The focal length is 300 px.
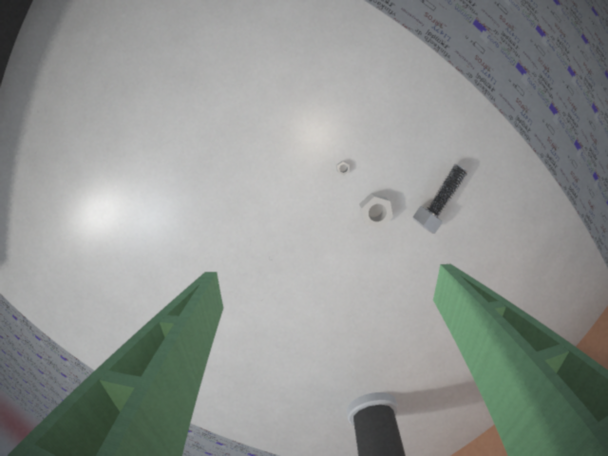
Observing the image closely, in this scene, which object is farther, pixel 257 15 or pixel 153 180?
pixel 153 180

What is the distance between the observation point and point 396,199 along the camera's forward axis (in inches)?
12.74

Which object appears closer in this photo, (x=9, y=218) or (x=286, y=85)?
(x=286, y=85)

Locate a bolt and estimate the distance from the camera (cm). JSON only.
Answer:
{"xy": [443, 197], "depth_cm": 29.8}

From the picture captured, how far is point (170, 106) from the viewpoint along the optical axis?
28.7 cm

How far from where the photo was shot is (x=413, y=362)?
412 millimetres

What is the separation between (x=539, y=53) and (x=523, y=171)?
4.297 ft

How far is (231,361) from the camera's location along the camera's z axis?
0.41m

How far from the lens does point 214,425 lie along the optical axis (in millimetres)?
478

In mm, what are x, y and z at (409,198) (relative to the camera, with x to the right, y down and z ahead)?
(120, -34, 323)

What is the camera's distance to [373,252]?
1.134 feet

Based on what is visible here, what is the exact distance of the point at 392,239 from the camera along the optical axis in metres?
0.34

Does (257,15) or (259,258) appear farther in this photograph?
(259,258)

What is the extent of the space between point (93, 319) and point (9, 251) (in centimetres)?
21.9

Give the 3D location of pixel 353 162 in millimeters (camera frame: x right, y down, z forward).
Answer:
(53, -69, 310)

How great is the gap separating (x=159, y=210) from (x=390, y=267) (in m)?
0.29

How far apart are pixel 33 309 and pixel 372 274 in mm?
619

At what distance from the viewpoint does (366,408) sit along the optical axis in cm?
42.0

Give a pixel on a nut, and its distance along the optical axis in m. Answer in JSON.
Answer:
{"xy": [347, 169], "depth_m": 0.307}
